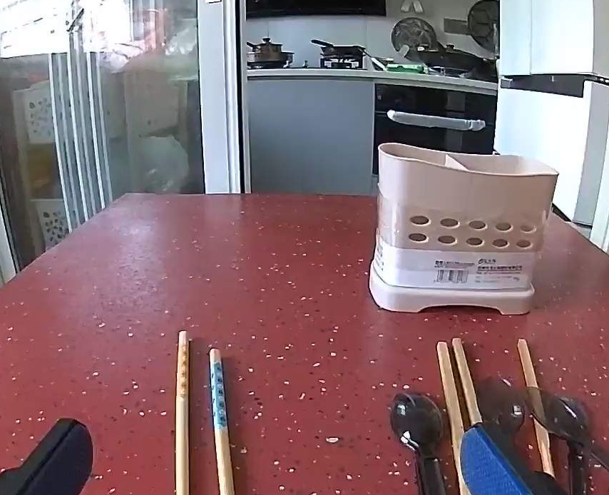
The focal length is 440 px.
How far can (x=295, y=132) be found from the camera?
2117 millimetres

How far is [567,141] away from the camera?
0.757 m

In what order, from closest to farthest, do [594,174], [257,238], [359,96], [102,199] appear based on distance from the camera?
[257,238] → [594,174] → [102,199] → [359,96]

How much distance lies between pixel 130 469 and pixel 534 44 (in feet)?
3.982

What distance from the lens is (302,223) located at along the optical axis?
0.577m

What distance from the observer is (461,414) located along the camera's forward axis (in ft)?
0.813

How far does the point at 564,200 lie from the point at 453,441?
2.377 ft

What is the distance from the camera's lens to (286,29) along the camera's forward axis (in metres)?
2.377

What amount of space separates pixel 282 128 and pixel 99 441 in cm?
202.6

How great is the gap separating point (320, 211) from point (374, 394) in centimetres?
38.8

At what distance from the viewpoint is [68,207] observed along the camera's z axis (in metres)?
0.871

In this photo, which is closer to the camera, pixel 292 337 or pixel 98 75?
pixel 292 337

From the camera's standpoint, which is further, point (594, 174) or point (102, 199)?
point (102, 199)

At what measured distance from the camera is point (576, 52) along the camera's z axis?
2.211 ft

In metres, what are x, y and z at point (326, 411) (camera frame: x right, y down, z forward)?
(0.014, 0.100, 0.255)

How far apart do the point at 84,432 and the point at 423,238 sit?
0.985ft

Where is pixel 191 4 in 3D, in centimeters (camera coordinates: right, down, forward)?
(-18.5, -42.5, 66.0)

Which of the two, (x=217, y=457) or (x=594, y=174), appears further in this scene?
(x=594, y=174)

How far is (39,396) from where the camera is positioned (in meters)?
0.252

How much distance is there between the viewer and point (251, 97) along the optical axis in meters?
2.095

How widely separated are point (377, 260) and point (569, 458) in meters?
0.228

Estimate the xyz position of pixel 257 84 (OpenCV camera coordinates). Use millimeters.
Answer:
(-219, -808, 2064)

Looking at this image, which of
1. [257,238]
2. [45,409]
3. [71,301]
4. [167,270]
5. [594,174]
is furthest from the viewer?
[594,174]
